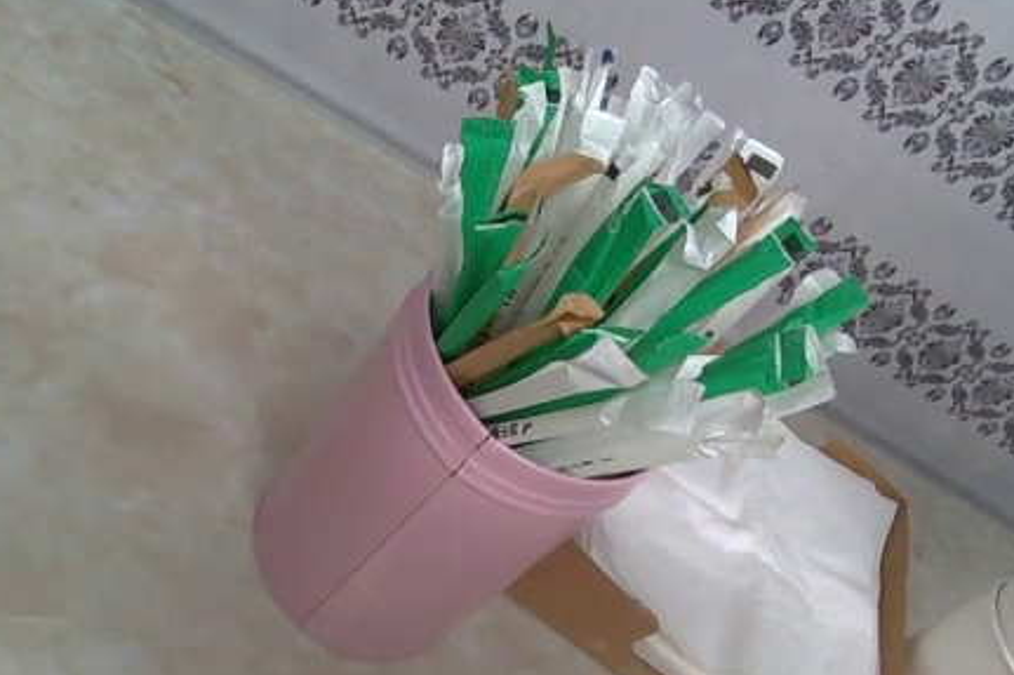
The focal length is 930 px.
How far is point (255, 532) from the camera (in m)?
0.401
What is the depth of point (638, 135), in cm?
28.3
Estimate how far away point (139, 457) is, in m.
0.393
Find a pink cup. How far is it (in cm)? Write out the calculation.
Location: (401, 518)
Edge pixels: (325, 421), (505, 587)
Size in pixels = sqrt((505 - 325)^2 + (587 - 421)^2) = 245 px
True size ≈ 9.1 cm
Depth = focal length * true size / size in pixels = 930 * 9.1 / 245 = 34.5 cm
